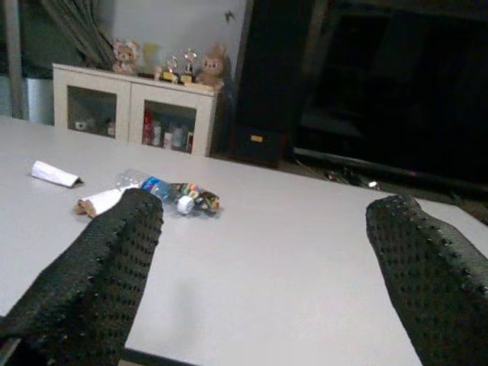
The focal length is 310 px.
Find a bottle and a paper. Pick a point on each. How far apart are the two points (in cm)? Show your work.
Bottle: pixel (146, 182), depth ≈ 54.0 cm
Paper: pixel (43, 171), depth ≈ 57.5 cm
Offset across the image ≈ 20.6 cm
Depth offset = 57.5 − 54.0 = 3.5 cm
Distance = √(offset across the image² + depth offset²) = √(20.6² + 3.5²) = 20.9 cm
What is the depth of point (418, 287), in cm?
7.5
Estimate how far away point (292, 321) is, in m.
0.339
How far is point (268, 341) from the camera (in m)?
0.307
